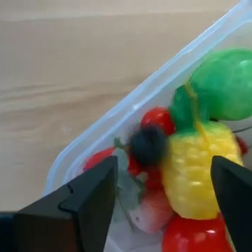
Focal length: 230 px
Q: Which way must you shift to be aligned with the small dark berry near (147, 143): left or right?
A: left
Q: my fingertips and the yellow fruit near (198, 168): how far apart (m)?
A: 0.02m
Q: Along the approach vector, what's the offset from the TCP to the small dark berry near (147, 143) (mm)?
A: 17mm
